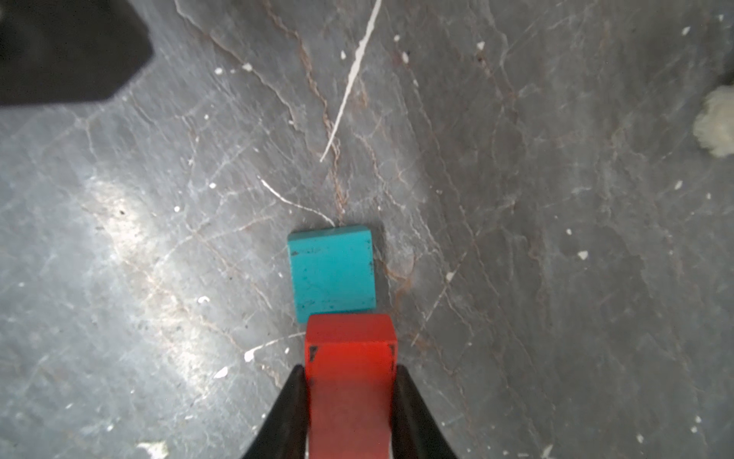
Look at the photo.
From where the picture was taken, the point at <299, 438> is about 3 inches away.
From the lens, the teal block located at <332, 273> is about 4 inches away.
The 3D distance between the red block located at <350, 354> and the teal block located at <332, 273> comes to 1 inch.
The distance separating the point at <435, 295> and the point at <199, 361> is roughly 4 inches.
